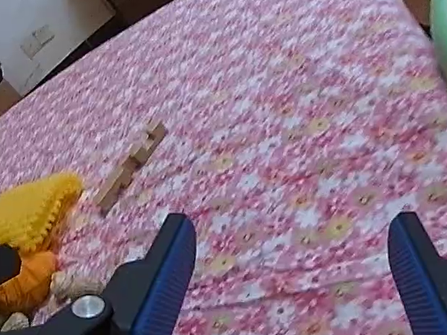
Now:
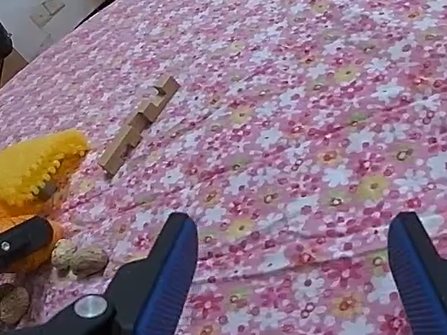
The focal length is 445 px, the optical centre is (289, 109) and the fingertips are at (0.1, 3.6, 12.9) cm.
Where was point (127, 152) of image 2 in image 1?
[119, 191]
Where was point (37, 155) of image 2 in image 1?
[40, 199]
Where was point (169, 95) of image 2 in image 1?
[158, 139]
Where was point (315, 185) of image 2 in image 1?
[288, 225]
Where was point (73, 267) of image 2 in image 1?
[71, 296]
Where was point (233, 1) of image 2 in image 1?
[218, 50]
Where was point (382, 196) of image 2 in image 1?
[345, 236]
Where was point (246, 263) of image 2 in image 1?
[228, 293]
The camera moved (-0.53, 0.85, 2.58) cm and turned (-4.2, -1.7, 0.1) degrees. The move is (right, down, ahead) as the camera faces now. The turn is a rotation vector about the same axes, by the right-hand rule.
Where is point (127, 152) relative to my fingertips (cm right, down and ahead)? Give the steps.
In image 1: (119, 191)
Lens distortion: too large to triangulate
Estimated depth ≈ 27.4 cm
Right of the camera ≈ -10.6 cm
Down from the camera ≈ 2.8 cm
From the fingertips = (right, down, depth) - fingertips = (-10.6, 2.8, 27.4) - (0.1, 3.6, 12.9) = (-10.7, -0.8, 14.5) cm
Between the fingers? no
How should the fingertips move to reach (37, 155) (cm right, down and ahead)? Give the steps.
In image 1: (40, 199)
Lens distortion: too large to triangulate
Estimated depth ≈ 26.7 cm
Right of the camera ≈ -17.2 cm
Down from the camera ≈ 3.2 cm
From the fingertips = (right, down, depth) - fingertips = (-17.2, 3.2, 26.7) - (0.1, 3.6, 12.9) = (-17.3, -0.4, 13.8) cm
Between the fingers? no
